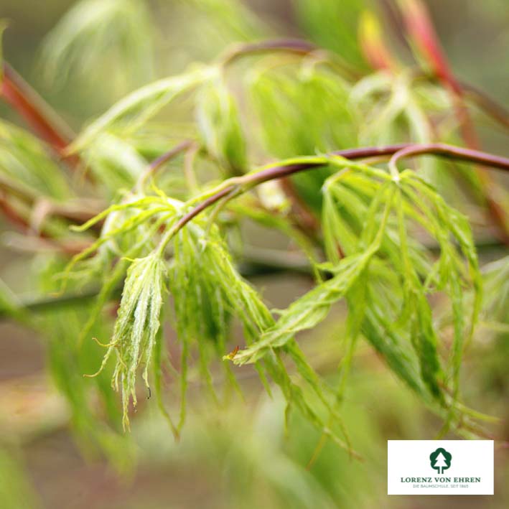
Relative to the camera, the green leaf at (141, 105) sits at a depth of 51.2 cm.
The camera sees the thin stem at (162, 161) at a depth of 46.4 cm.
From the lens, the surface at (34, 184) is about 59.7 cm away.
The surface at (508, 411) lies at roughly 70.8 cm from the camera.
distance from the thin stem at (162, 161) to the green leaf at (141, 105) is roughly 5.7 cm
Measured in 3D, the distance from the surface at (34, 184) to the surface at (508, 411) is 31.7 cm.
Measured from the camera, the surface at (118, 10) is 66.2 cm away.
